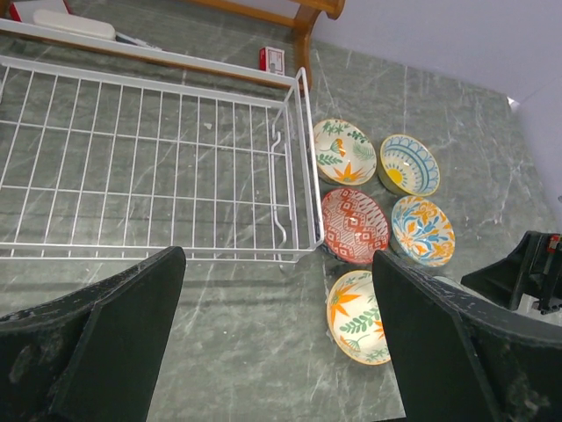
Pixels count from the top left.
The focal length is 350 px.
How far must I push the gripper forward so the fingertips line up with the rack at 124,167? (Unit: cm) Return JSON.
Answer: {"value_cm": 27.1}
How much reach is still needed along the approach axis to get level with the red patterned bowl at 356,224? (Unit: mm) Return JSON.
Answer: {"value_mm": 259}
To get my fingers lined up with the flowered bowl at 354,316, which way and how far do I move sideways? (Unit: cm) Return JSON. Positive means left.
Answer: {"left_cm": -10.4}
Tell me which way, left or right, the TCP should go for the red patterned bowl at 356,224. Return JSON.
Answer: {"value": "right"}
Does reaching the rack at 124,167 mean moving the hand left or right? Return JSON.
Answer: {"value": "left"}
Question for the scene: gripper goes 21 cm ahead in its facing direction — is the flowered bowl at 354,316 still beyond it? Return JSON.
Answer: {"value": false}
